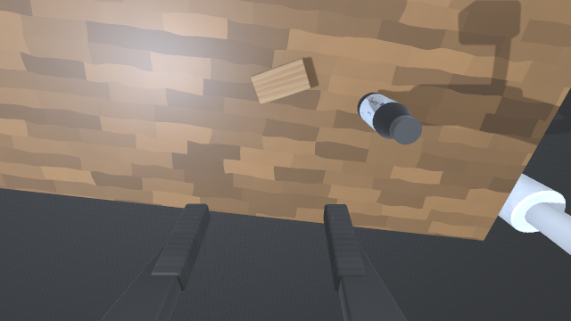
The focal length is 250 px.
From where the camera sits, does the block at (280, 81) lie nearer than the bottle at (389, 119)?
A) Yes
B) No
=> B
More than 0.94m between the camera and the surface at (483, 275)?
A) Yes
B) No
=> A
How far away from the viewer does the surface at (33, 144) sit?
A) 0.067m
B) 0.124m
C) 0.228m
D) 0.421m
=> D
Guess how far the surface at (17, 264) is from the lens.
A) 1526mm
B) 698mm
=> A
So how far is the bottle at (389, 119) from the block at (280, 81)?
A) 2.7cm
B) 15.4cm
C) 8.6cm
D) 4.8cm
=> B
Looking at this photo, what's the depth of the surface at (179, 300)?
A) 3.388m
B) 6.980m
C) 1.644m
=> C
